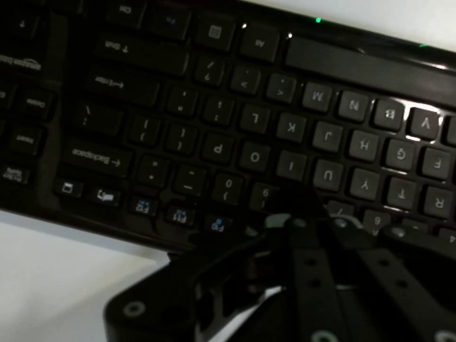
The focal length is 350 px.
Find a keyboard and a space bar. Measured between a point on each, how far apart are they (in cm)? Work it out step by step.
Keyboard: pixel (133, 114), depth ≈ 17.7 cm
Space bar: pixel (403, 79), depth ≈ 17.9 cm
Difference across the image ≈ 13.9 cm
Depth difference = 17.9 - 17.7 = 0.2 cm
Distance = √(difference across the image² + depth difference²) = √(13.9² + 0.2²) = 13.9 cm
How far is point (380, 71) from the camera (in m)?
0.18
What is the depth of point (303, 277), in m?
0.09
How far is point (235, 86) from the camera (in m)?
0.18
